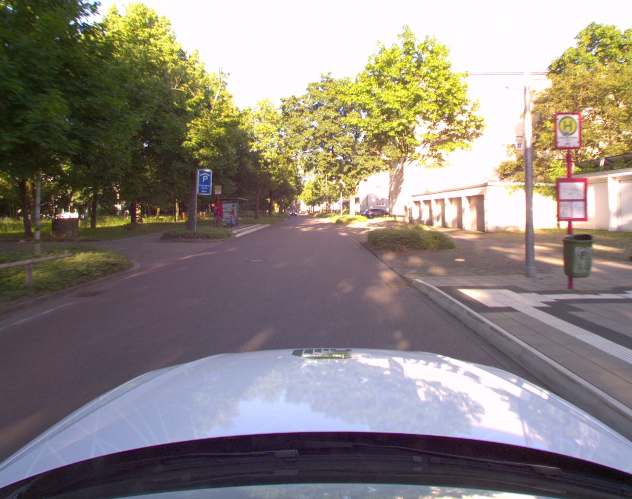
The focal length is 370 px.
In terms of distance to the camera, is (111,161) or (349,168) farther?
(349,168)

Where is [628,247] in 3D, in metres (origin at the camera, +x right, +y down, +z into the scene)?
(9.44, -0.10, 11.05)

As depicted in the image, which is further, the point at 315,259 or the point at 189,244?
the point at 189,244

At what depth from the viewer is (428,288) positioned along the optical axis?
23.1 feet

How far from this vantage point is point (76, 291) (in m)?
7.88

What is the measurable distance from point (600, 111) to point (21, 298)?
32.8 meters

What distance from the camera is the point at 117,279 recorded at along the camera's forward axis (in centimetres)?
928

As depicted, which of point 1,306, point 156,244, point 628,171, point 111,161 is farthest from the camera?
point 156,244

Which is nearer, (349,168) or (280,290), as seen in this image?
(280,290)

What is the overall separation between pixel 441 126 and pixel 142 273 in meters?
12.5

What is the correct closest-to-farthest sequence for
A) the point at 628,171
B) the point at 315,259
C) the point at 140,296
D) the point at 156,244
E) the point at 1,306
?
the point at 1,306, the point at 140,296, the point at 315,259, the point at 628,171, the point at 156,244

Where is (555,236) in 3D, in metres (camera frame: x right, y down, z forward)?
(9.69, -0.55, 14.79)

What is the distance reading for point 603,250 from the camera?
35.2 feet

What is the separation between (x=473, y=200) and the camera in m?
20.4

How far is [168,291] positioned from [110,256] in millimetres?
2949

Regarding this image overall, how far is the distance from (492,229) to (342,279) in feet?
40.8

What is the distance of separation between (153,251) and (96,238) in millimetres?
6995

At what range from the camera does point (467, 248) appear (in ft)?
41.8

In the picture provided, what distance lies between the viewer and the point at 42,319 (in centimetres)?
638

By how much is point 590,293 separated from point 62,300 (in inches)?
383

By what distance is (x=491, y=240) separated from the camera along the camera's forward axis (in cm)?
1510

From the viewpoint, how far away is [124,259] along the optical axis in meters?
10.5

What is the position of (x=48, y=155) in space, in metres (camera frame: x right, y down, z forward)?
(-5.63, -1.96, 7.53)
